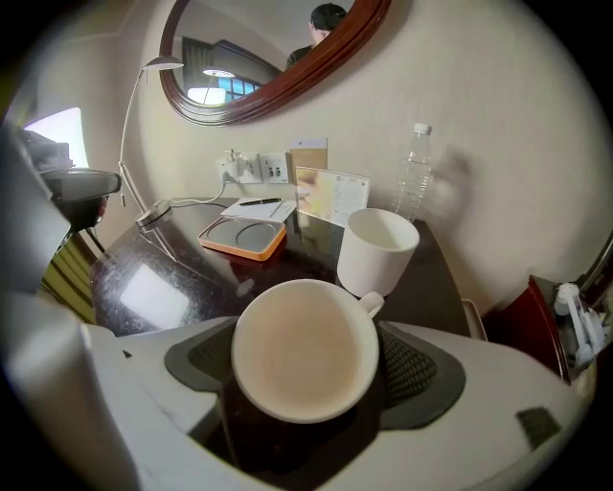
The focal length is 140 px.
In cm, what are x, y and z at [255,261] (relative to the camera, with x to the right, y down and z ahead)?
(-9.3, 2.4, 24.0)

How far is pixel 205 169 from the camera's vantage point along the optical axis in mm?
439

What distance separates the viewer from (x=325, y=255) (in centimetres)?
24.8

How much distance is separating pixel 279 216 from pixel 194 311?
26.4 cm

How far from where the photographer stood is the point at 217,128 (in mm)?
332

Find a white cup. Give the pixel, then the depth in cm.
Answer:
[305, 344], 8.2 cm

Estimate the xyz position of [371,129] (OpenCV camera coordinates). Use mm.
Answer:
(137, -259, 250)

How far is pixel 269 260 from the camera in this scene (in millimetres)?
241

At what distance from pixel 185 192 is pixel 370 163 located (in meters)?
0.782

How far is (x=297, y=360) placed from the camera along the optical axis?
0.076 m

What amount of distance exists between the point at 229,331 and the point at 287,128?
0.416 meters

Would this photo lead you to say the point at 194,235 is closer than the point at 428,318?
No

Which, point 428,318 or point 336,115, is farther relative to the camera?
point 336,115

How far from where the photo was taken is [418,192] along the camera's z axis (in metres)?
0.243

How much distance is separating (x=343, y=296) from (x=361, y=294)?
9.7 centimetres

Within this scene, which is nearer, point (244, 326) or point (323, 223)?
point (244, 326)

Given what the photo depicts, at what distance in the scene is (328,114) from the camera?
256 millimetres

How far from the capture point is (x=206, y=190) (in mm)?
500
